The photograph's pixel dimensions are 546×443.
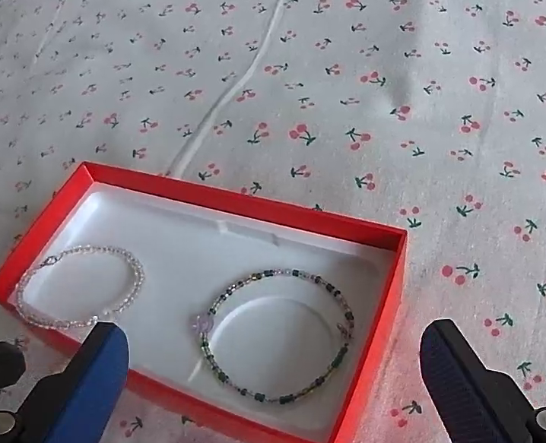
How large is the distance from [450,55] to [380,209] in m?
0.144

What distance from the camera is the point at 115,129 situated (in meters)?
0.335

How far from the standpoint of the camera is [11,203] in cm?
31.3

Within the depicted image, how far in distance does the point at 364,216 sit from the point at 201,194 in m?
0.087

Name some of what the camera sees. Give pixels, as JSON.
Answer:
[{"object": "dark green bead bracelet", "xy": [277, 336]}, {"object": "clear bead bracelet", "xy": [80, 286]}]

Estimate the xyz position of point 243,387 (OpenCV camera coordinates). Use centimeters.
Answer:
(-1.1, 6.5, 17.4)

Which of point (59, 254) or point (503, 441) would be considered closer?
point (503, 441)

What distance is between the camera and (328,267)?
7.74 inches

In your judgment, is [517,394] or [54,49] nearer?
[517,394]

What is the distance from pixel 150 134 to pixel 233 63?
0.096 m

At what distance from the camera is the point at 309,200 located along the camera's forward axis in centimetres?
26.0

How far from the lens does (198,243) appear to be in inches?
8.68

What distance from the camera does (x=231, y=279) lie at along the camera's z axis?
20.6 centimetres

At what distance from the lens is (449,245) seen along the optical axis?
22.7cm

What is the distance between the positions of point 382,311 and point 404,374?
0.055 meters

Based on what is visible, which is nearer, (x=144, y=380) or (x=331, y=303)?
(x=144, y=380)

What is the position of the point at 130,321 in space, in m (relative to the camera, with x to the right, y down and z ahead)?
(-0.063, 0.045, 0.199)

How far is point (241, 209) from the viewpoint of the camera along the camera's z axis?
0.213 meters
